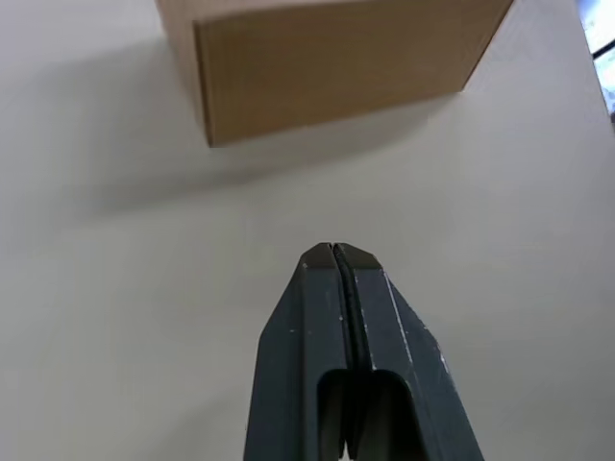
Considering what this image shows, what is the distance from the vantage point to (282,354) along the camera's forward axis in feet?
0.197

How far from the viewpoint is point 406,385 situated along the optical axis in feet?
0.184

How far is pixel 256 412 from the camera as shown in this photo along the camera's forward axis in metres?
0.055

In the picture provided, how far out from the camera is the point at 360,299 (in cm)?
6.6

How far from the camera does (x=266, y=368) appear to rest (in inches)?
2.32

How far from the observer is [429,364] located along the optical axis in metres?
0.059

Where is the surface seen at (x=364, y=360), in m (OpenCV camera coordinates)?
(0.009, 0.020, 0.058)

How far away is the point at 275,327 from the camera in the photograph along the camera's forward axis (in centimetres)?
6.5

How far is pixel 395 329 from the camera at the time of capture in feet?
0.204

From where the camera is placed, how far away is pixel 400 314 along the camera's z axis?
2.56 inches
